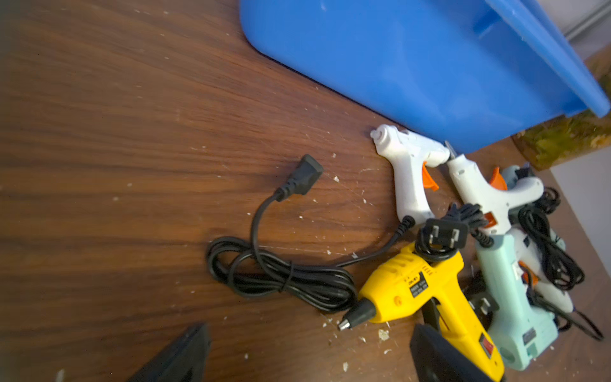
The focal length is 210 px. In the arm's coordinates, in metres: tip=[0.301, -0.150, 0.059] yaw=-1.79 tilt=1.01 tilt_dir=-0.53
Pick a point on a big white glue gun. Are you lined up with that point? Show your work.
Big white glue gun: pixel (408, 149)
Going straight down, the gripper lands at: (274, 326)
Error right in the image ≈ 0.123 m
Error up in the image ≈ 0.150 m
Image right, in the arm's axes = (cos(yaw), sin(yaw)) = (cos(-1.79), sin(-1.79)) = (-0.217, -0.976)
Image up, in the arm's axes = (-sin(yaw), cos(yaw)) = (0.976, -0.217)
Move = error right * image right + error up * image up = 0.123 * (-0.217, -0.976) + 0.150 * (0.976, -0.217) = (0.120, -0.153) m
New position = tip + move = (0.301, -0.150) + (0.120, -0.153) = (0.421, -0.303) m
Distance to move = sqrt(0.120^2 + (-0.153)^2) = 0.194 m
Lined up (within 0.02 m)? 0.194 >= 0.02, so no
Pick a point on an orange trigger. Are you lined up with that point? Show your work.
Orange trigger: pixel (429, 183)
Going straight down, the gripper lands at: (274, 326)
Error right in the image ≈ 0.160 m
Error up in the image ≈ 0.128 m
Image right, in the arm's axes = (cos(yaw), sin(yaw)) = (cos(-1.79), sin(-1.79)) = (-0.217, -0.976)
Image up, in the arm's axes = (-sin(yaw), cos(yaw)) = (0.976, -0.217)
Move = error right * image right + error up * image up = 0.160 * (-0.217, -0.976) + 0.128 * (0.976, -0.217) = (0.090, -0.184) m
New position = tip + move = (0.301, -0.150) + (0.090, -0.184) = (0.391, -0.334) m
Distance to move = sqrt(0.090^2 + (-0.184)^2) = 0.205 m
Lined up (within 0.02 m)? 0.205 >= 0.02, so no
